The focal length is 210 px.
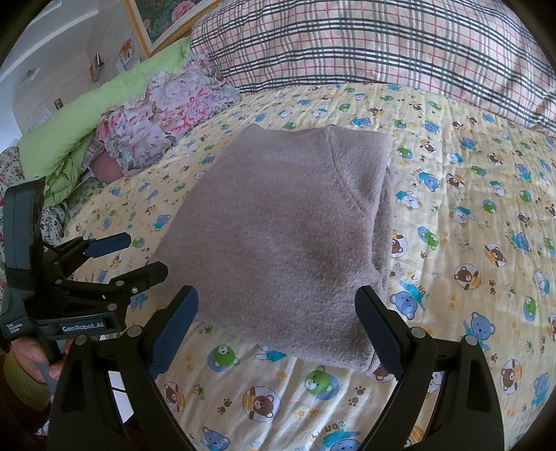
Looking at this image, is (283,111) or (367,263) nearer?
(367,263)

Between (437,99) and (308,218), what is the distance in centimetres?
42.0

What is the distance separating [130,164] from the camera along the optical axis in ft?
1.69

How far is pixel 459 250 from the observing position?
6.42 inches

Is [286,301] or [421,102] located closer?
[286,301]

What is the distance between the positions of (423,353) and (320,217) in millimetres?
125

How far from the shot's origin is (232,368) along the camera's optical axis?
150mm

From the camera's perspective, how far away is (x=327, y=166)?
0.667 feet

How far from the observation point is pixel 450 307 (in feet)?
0.43

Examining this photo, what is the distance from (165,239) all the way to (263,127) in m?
0.32

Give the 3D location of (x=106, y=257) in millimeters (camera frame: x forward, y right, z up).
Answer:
(300, -309, -51)

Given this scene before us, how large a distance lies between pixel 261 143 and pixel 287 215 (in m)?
0.13

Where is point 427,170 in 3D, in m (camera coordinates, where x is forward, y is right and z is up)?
(0.238, 0.214, 0.083)

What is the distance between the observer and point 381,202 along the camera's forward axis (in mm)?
179

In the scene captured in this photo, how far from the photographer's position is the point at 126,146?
481 mm

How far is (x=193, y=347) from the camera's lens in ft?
0.56

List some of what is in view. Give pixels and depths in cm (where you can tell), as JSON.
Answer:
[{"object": "yellow bear-print bedsheet", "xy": [469, 208]}, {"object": "plaid quilt", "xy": [382, 42]}, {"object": "floral cloth", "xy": [167, 101], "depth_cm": 49.4}, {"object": "grey knitted garment", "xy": [278, 215], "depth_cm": 17.8}, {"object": "green blanket", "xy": [104, 101]}]

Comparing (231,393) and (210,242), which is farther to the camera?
(210,242)
